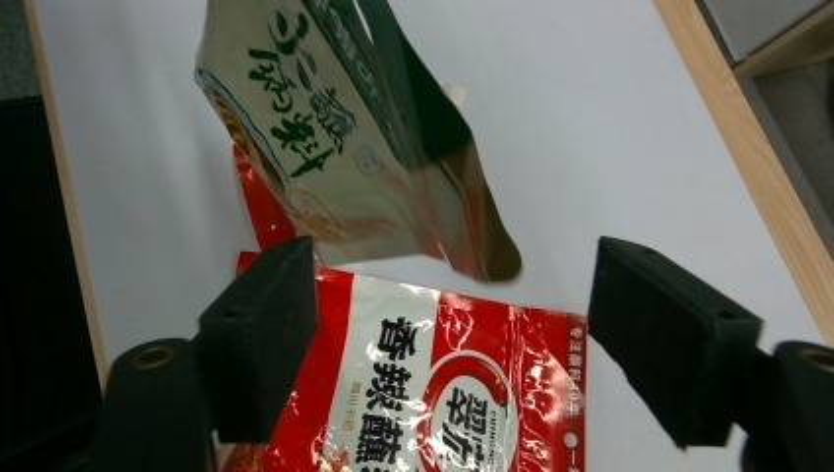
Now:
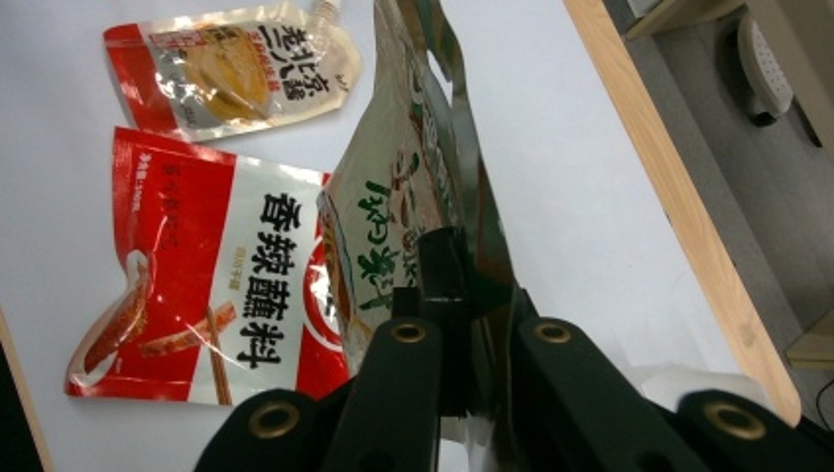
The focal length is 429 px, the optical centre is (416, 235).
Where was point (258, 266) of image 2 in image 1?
[372, 401]
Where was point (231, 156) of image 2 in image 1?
[347, 275]
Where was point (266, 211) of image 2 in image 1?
[382, 339]
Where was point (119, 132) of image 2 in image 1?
[243, 257]
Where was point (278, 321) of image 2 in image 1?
[389, 465]
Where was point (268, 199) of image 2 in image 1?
[385, 325]
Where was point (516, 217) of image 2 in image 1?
hidden
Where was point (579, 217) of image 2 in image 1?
hidden
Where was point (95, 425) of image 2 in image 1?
out of view
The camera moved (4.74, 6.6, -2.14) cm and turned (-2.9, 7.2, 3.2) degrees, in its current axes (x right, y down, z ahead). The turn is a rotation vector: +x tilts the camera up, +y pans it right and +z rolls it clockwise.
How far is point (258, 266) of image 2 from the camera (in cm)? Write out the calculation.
Match in image 1: (372, 401)
Lens distortion: small
With the camera's turn undone = (372, 401) rotated by (2.9, -7.2, -3.2) degrees = (327, 383)
Parallax in y = 383 - 266 = 117 px
Pixels from centre = 383 - 235 = 148 px
Depth = (focal length * move down - pixels from centre * move ahead) / parallax = (429 * 6.6 - 148 * (-2.14)) / 117 = (2831.4 - (-316.72)) / 117 = 3148.12 / 117 = 26.9 cm
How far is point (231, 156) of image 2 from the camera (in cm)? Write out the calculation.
Match in image 1: (347, 275)
Lens distortion: small
With the camera's turn undone = (347, 275) rotated by (2.9, -7.2, -3.2) degrees = (292, 259)
Parallax in y = 259 - 156 = 103 px
Pixels from centre = 259 - 235 = 24 px
Depth = (focal length * move down - pixels from centre * move ahead) / parallax = (429 * 6.6 - 24 * (-2.14)) / 103 = (2831.4 - (-51.36)) / 103 = 2882.76 / 103 = 28.0 cm
